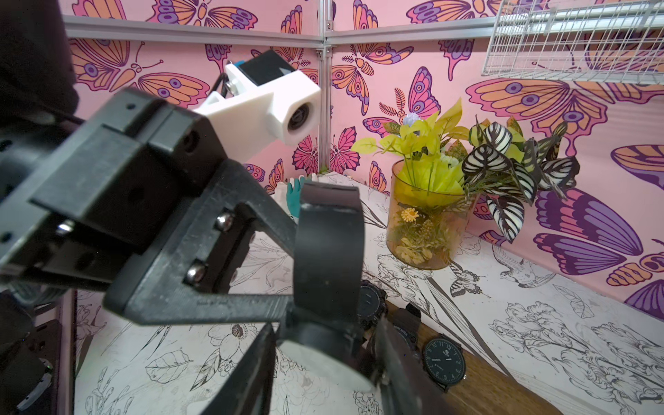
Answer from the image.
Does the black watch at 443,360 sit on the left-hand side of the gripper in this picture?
No.
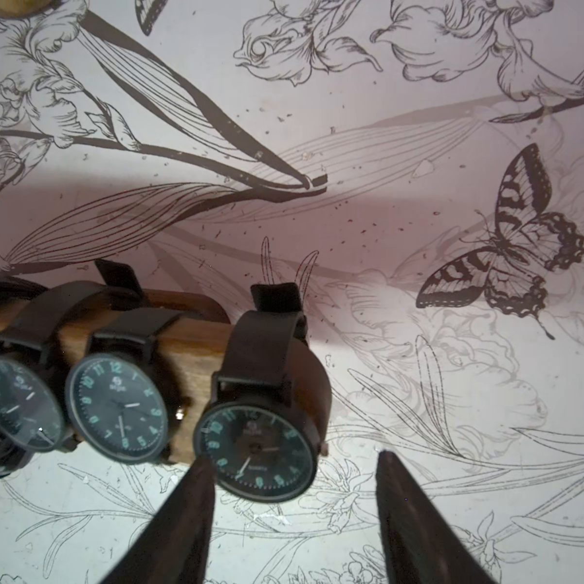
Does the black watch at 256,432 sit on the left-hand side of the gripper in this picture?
Yes.
